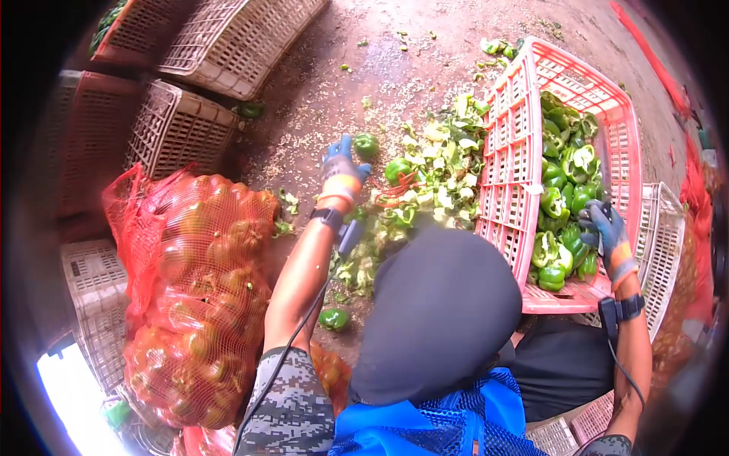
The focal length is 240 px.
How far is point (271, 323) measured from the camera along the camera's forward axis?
31.4 centimetres

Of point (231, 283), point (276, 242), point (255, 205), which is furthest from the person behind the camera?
point (276, 242)

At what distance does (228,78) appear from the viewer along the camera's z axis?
432 millimetres

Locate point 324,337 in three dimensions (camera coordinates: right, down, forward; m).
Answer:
(-0.156, 0.305, 0.712)

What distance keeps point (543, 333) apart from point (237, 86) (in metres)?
1.05

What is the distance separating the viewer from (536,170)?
276 mm

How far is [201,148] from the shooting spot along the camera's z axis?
1.703 ft

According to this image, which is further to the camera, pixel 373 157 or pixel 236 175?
pixel 236 175

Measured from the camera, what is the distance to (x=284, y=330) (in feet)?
1.00

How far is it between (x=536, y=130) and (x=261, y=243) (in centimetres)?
61.6

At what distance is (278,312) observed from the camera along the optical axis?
12.50 inches

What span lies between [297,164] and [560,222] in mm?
664

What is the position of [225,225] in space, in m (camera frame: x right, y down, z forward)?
(-0.327, -0.040, 0.449)

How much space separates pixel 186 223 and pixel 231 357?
0.30 meters

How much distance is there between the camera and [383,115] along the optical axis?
1.802ft

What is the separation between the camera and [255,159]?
2.019 feet

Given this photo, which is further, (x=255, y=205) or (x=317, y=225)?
(x=255, y=205)

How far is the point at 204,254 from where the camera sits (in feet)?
1.32

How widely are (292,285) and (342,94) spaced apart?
1.720 feet

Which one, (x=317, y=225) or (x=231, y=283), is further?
(x=231, y=283)

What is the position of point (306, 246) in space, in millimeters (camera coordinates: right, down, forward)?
(-107, 4, 371)

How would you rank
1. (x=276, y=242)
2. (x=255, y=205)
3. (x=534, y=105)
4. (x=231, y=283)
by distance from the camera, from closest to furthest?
1. (x=534, y=105)
2. (x=231, y=283)
3. (x=255, y=205)
4. (x=276, y=242)

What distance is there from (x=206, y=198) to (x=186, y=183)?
81 mm
